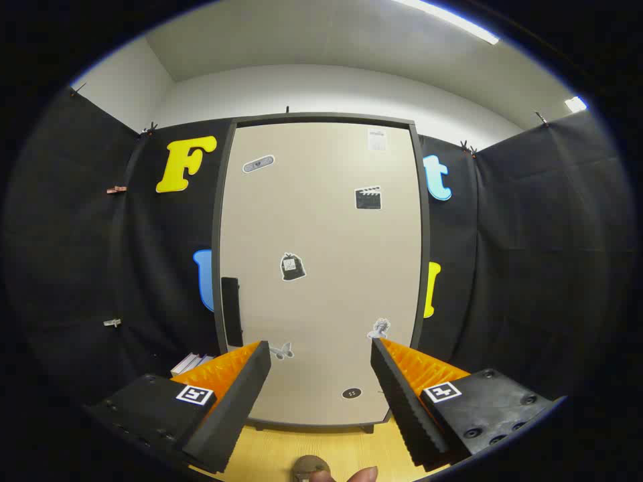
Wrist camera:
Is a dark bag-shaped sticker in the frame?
yes
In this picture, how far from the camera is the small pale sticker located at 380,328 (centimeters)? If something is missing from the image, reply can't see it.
37 cm
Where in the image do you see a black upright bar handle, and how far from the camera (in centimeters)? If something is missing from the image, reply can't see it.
231,312, 37 cm
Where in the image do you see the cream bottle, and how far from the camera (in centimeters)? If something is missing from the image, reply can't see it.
can't see it
